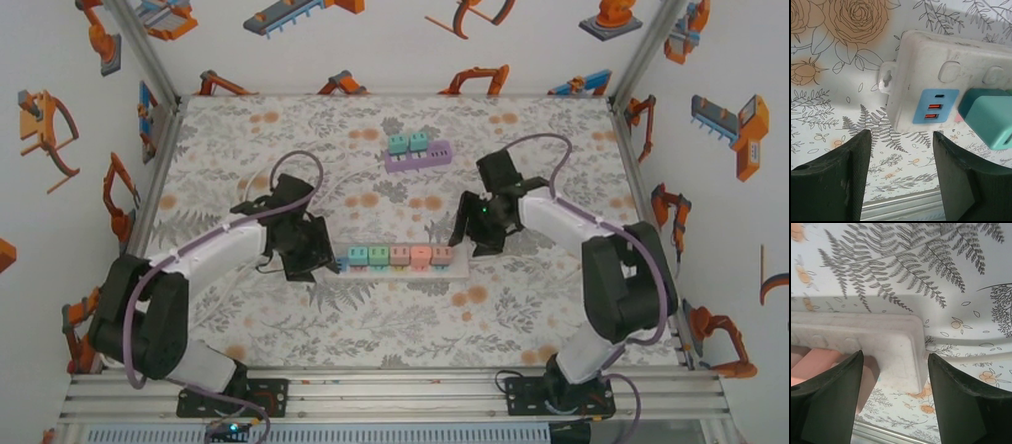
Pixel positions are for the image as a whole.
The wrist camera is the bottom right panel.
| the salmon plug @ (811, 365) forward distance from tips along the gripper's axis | 0.005 meters. |
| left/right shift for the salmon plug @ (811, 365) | Left: 0.081 meters. |
